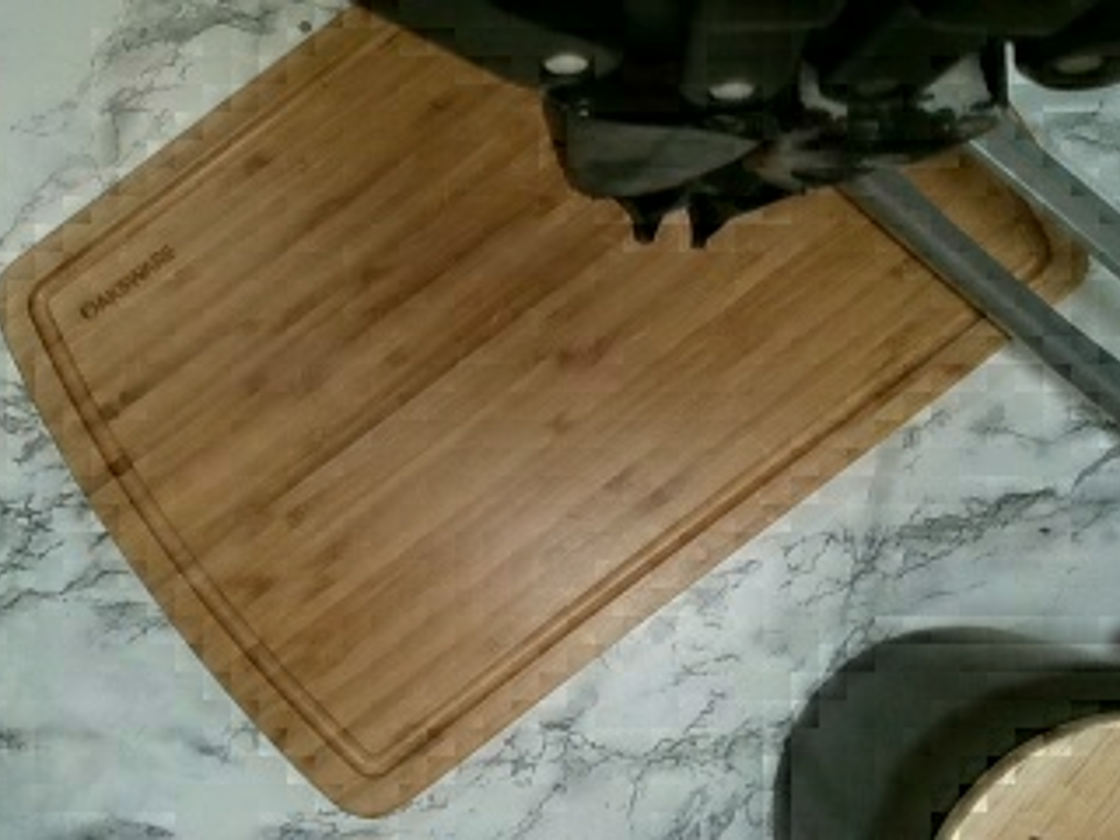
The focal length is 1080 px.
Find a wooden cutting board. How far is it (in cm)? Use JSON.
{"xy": [516, 435], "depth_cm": 46.6}
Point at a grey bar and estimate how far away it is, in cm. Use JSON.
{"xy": [1023, 316], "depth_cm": 44.0}
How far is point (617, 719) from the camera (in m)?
0.469
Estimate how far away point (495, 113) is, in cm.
47.9
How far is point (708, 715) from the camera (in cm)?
46.7
